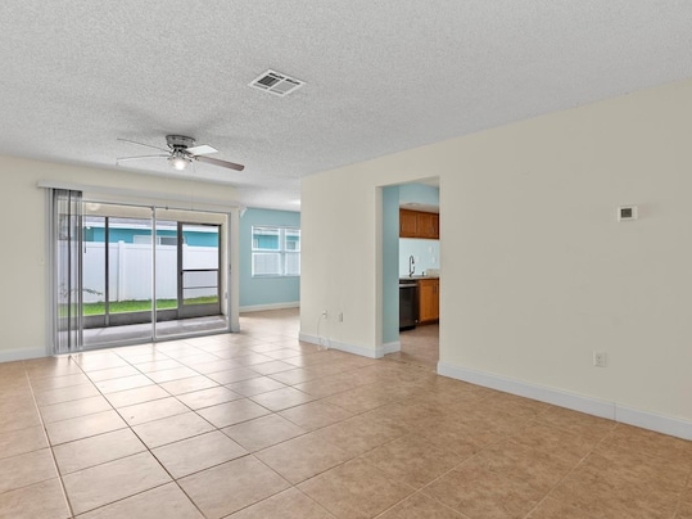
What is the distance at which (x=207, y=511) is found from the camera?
6.48 ft

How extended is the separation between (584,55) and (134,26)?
2745 mm

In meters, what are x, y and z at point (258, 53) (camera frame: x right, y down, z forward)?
(-0.55, -1.31, 2.46)

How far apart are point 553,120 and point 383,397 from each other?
297 centimetres

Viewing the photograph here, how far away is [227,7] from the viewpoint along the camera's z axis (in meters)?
2.00

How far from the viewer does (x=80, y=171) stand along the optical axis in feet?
18.0

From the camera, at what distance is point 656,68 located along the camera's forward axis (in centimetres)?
268

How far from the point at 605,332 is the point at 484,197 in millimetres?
1633

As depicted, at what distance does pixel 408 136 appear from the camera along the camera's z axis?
13.8 ft

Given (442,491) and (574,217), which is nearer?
(442,491)

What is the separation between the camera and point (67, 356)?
5235 millimetres

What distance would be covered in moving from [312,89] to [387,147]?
1760 mm

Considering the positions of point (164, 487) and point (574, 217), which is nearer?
point (164, 487)

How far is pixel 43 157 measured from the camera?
16.4 feet

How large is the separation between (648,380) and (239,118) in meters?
4.07

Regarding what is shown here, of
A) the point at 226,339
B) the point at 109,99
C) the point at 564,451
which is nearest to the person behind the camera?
the point at 564,451

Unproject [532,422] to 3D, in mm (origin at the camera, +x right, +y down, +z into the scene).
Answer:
(1484, 1295, 3106)

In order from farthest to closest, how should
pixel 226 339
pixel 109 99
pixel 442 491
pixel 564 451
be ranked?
pixel 226 339
pixel 109 99
pixel 564 451
pixel 442 491

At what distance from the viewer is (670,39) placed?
233cm

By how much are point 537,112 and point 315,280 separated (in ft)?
12.3

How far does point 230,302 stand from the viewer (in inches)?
276

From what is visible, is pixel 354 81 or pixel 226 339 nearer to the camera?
pixel 354 81

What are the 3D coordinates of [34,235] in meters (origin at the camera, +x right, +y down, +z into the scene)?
(-4.18, -0.32, 5.16)
